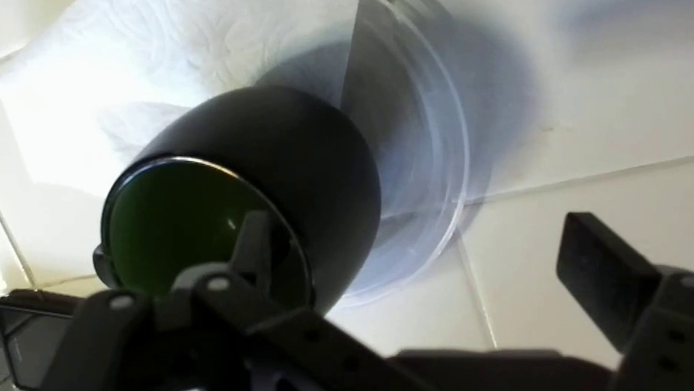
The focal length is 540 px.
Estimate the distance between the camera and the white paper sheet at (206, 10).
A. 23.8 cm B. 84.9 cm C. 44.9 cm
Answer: A
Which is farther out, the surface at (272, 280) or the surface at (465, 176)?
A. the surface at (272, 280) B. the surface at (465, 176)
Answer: B
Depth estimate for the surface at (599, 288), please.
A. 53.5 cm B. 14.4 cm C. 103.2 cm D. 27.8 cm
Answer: B
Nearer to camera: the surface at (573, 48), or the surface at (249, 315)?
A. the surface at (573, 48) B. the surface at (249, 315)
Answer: B
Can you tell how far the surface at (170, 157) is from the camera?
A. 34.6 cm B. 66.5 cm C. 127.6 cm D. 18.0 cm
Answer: D
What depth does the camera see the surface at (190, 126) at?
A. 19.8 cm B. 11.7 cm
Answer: A
